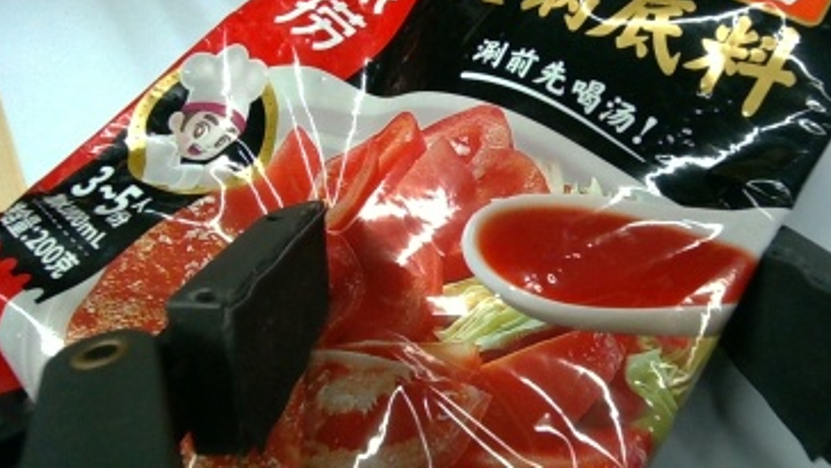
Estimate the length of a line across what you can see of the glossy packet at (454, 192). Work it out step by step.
Real size ~ 14.8 cm
Endpoints: (28, 192), (797, 192)
Size in the image = 797 - 28 = 769 px
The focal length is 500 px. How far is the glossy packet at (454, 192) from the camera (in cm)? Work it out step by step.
Depth = focal length * real size / size in the image = 500 * 14.8 / 769 = 9.6 cm
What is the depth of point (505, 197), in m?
0.081
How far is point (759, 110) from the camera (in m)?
0.093
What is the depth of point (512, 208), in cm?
7.9
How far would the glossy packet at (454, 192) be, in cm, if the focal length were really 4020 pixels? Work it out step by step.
Depth = focal length * real size / size in the image = 4020 * 14.8 / 769 = 77.4 cm
